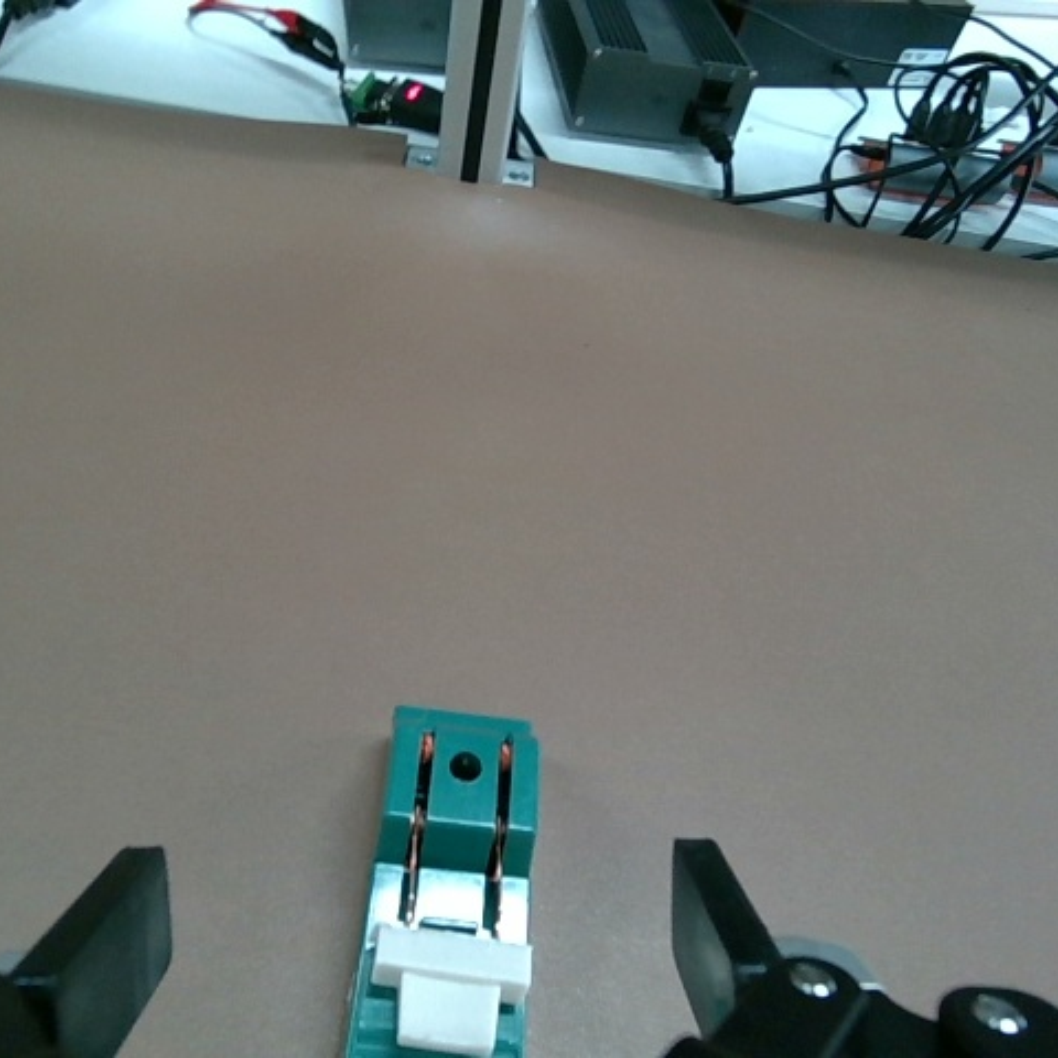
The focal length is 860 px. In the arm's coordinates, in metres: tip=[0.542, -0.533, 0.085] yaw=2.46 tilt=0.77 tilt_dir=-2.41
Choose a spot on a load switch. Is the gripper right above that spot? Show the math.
Load switch: pixel (448, 893)
Going straight down, the gripper lands at: (407, 927)
Gap right in the image: about 0.012 m
Gap up in the image: about 0.011 m
Image right, in the arm's axes = (cos(yaw), sin(yaw)) = (cos(2.46), sin(2.46)) = (-0.777, 0.630)
Image up, in the arm's axes = (-sin(yaw), cos(yaw)) = (-0.630, -0.777)
Move = gap right * image right + gap up * image up = 0.012 * (-0.777, 0.630) + 0.011 * (-0.630, -0.777) = (-0.016, -0.001) m
Target = tip + move = (0.542, -0.533) + (-0.016, -0.001) = (0.526, -0.534) m
Length of the move = sqrt((-0.016)^2 + (-0.001)^2) = 0.016 m
Lined up (within 0.02 m)? 0.016 < 0.02, so yes
